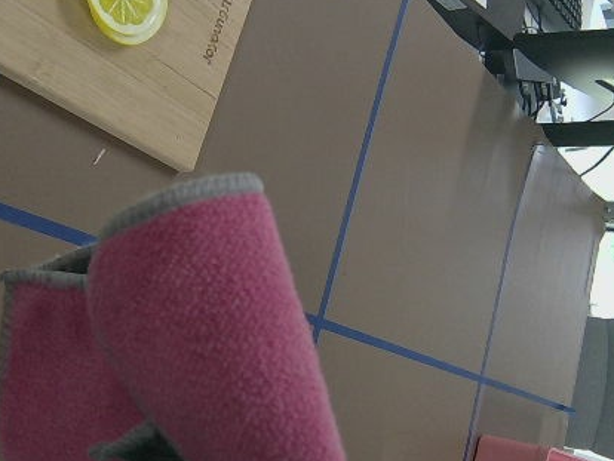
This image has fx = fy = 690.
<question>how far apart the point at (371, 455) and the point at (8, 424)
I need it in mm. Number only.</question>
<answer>623</answer>
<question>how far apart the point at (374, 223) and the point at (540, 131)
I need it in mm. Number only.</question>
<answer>471</answer>
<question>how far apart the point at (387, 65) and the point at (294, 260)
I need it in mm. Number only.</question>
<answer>252</answer>
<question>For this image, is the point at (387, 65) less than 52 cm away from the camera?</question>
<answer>No.</answer>
